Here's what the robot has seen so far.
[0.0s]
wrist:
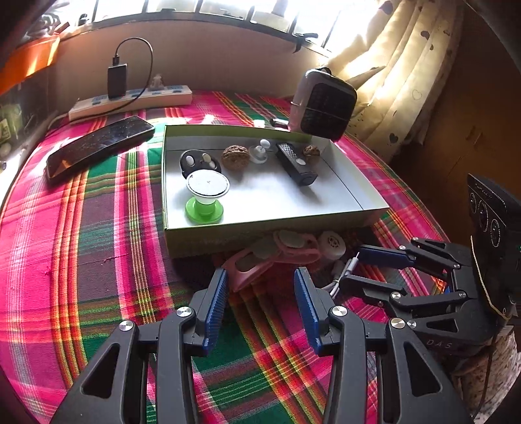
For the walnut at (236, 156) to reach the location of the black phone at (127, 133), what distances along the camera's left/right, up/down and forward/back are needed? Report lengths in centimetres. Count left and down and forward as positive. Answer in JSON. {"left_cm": 14.9, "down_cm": -4.8, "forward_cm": 0.0}
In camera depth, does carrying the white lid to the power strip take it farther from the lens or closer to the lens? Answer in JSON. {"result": "farther"}
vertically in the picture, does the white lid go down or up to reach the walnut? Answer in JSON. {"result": "up"}
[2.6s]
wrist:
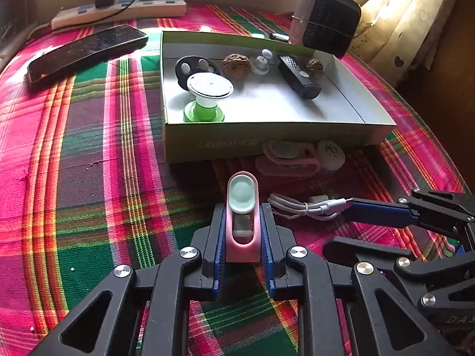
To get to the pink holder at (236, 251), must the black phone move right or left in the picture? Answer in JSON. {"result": "right"}
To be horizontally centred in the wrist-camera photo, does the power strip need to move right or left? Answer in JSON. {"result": "right"}
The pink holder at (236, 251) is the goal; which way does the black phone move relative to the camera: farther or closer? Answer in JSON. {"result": "closer"}
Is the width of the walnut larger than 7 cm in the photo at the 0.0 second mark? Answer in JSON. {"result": false}
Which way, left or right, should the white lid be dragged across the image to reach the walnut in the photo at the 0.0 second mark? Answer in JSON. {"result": "left"}
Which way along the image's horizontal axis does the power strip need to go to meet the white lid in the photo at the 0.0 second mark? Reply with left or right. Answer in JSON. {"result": "right"}
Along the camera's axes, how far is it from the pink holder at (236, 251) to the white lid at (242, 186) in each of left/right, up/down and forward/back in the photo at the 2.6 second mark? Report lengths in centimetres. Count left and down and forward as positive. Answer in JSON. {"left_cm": -0.3, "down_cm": -3.1, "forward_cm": 1.7}
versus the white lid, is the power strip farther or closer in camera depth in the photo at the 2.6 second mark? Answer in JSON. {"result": "farther"}
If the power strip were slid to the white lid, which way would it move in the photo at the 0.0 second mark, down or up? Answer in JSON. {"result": "down"}
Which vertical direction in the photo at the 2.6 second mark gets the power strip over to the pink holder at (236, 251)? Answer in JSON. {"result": "down"}
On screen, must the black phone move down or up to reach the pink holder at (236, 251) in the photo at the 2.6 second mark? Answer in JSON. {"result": "down"}
